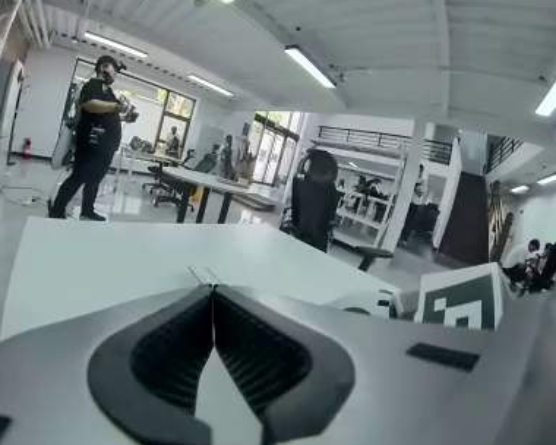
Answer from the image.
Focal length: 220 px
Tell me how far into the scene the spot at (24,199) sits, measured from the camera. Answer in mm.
1415
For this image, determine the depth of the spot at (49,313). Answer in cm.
16.4
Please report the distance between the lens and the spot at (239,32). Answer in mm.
2463
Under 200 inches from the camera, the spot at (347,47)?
Yes
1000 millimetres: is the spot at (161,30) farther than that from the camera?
Yes
